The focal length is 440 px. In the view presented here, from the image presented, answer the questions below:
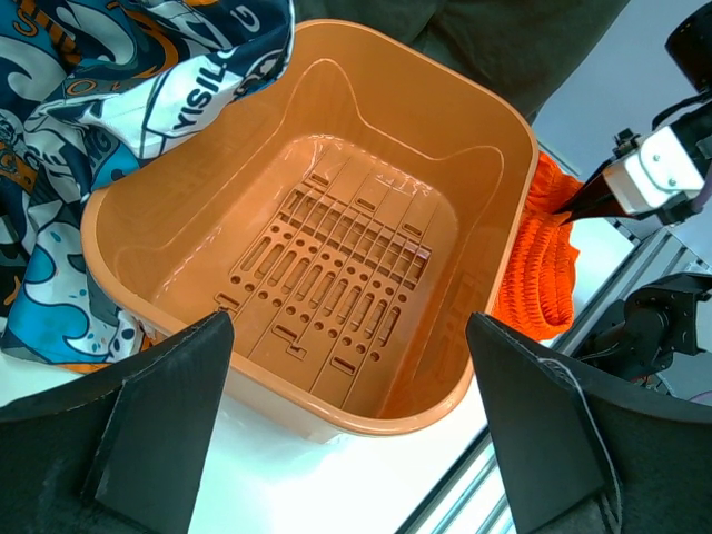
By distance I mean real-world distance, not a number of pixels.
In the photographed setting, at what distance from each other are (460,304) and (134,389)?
317 mm

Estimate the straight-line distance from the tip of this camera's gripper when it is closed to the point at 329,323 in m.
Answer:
0.288

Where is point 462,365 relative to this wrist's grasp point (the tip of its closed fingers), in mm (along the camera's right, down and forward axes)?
(70, 42, 133)

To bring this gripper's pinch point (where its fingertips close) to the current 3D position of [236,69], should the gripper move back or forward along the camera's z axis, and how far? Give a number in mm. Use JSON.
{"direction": "forward", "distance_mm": 64}

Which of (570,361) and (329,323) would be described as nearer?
(570,361)

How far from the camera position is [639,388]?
85 millimetres

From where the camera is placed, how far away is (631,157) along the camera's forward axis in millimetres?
314

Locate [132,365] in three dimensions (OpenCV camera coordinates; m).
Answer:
(-0.051, 0.021, 0.097)

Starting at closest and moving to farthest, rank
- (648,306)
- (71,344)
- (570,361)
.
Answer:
1. (570,361)
2. (71,344)
3. (648,306)

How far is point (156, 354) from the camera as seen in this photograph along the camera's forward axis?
104 mm

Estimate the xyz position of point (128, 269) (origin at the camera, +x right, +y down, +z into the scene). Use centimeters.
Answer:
(-17.9, -0.1, 33.8)

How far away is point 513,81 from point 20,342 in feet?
1.962

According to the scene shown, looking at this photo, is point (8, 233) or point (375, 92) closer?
point (8, 233)

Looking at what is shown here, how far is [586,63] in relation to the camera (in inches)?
24.64

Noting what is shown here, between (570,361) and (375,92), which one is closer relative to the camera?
(570,361)

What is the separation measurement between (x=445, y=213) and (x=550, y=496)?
0.484 metres

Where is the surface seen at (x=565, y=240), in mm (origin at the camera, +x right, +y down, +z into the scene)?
(258, -38, 536)

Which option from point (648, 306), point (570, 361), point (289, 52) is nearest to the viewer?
point (570, 361)

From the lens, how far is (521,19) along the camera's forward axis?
50.7 cm

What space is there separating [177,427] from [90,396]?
0.102ft

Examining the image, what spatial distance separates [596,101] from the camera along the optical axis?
2.123 ft

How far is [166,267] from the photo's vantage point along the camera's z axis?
0.398 m

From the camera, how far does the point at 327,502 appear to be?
372 mm

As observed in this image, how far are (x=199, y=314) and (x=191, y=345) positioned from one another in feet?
1.002

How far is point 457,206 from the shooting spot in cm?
55.2

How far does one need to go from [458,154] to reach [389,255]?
0.149 m

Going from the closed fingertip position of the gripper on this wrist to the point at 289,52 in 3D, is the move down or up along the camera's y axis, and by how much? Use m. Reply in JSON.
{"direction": "up", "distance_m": 0.138}
